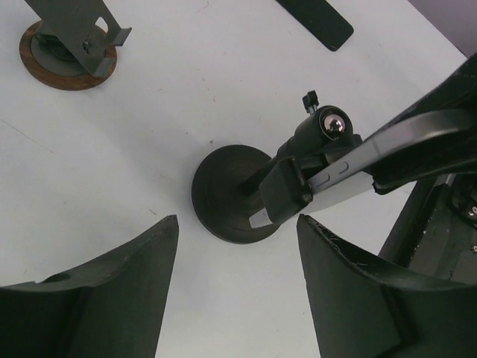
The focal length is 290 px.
my fingertips and the clamp at (285, 191): how far apart? Report lengths in meters. Tell me briefly.
The distance separating the clamp at (285, 191) from the fingertips is 0.029 meters.

my fingertips and the dark flat bar at (317, 21): how far apart? Report lengths in meters. Tell me briefly.
The distance separating the dark flat bar at (317, 21) from the fingertips is 0.427 meters.

